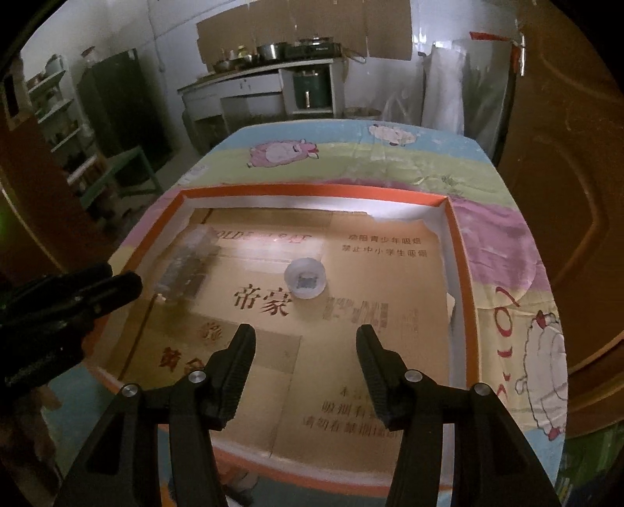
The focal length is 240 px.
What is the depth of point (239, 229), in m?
0.241
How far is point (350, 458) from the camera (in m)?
0.109
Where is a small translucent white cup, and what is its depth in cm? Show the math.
Pixel: (304, 275)
Edges: (302, 257), (307, 298)
Size in the image = √((307 − 302)² + (298 − 257)²) = 41 px
Physical size ≈ 3.1 cm
Distance = focal length × physical size / size in the image = 240 × 3.1 / 41 = 18.1 cm
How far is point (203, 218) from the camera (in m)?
0.266
